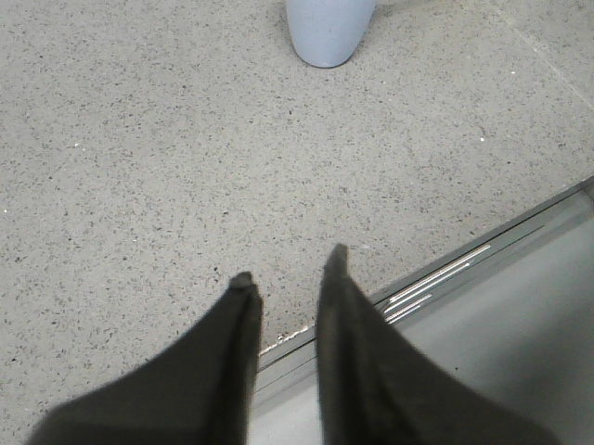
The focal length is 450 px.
For the surface at (87, 401) versus the surface at (407, 211), closer to the camera is the surface at (87, 401).
As the crow flies, the surface at (397, 246) to the surface at (293, 134) is 4.7 in.
A string stretched from the surface at (343, 334) to the surface at (135, 166) would measure 11.1 in.
The camera's distance to the surface at (465, 412) comes out to 2.5 in.
Measured from the camera, the surface at (343, 334) is 3.7 in away.
The distance from the camera to the surface at (293, 134) is 14.2 in.
The z-distance from the camera to the surface at (135, 166) is 13.4 in.
